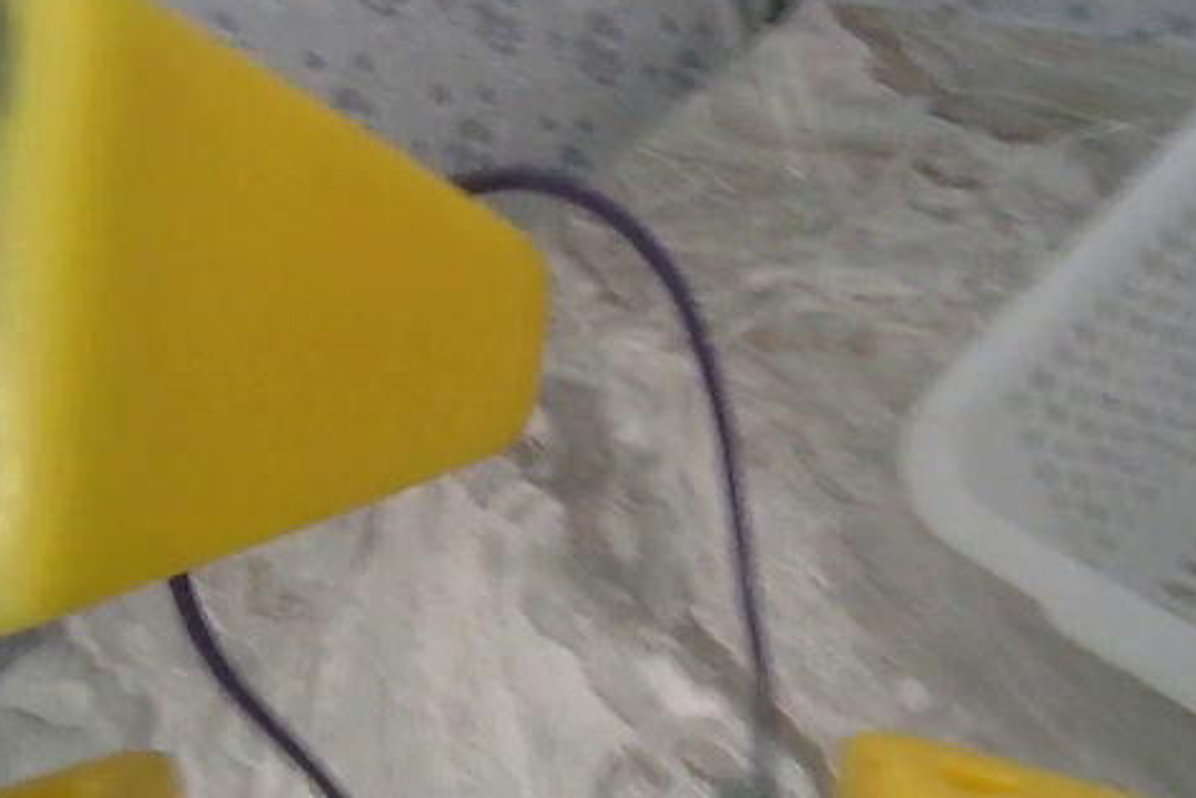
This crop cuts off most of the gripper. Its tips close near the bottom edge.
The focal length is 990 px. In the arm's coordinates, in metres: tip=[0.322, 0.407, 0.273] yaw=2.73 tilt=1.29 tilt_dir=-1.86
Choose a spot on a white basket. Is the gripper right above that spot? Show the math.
White basket: at (1108, 449)
Spot straight below the gripper: (506, 788)
Error right in the image: about 0.120 m
Error up in the image: about 0.166 m
Image right, in the arm's axes = (cos(yaw), sin(yaw)) = (cos(2.73), sin(2.73)) = (-0.916, 0.400)
Image up, in the arm's axes = (-sin(yaw), cos(yaw)) = (-0.400, -0.916)
Move = error right * image right + error up * image up = 0.120 * (-0.916, 0.400) + 0.166 * (-0.400, -0.916) = (-0.176, -0.104) m
Goal = tip + move = (0.322, 0.407) + (-0.176, -0.104) = (0.146, 0.303) m
Distance to move = sqrt((-0.176)^2 + (-0.104)^2) = 0.204 m
Lined up (within 0.02 m)? 0.204 >= 0.02, so no
